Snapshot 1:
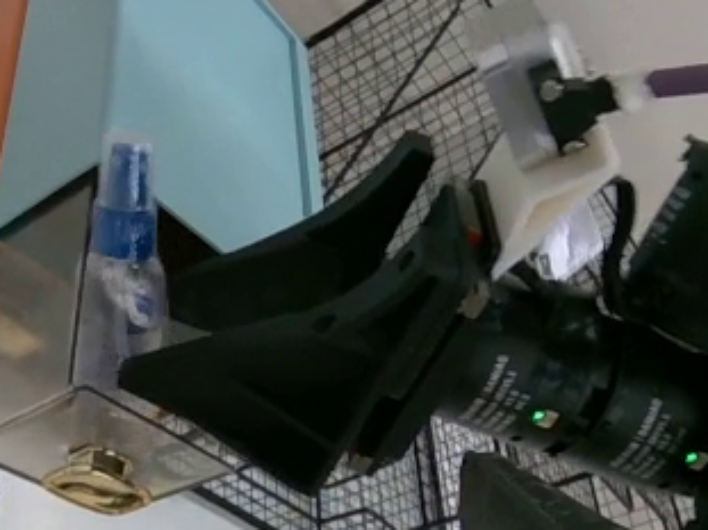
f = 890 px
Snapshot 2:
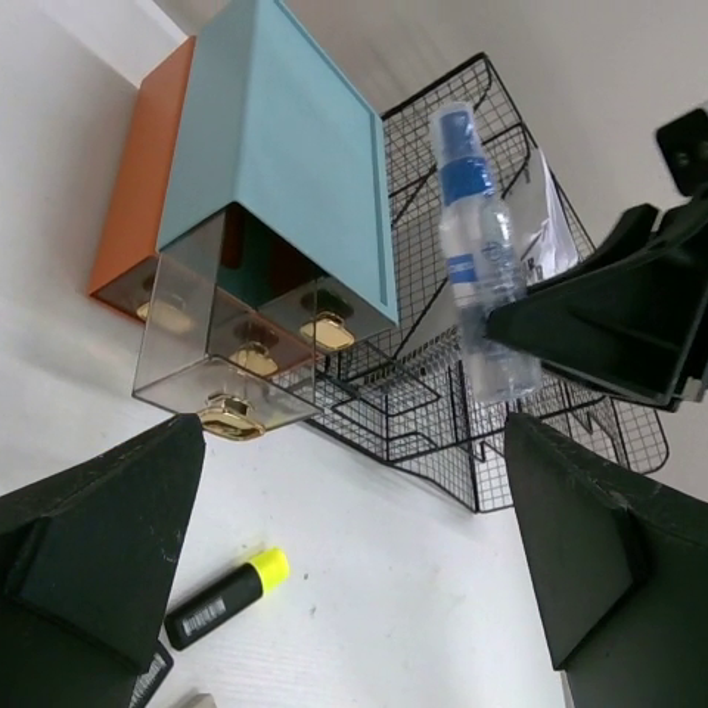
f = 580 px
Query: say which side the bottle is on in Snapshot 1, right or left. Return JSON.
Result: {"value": "left"}
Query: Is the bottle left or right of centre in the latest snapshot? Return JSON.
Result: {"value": "right"}
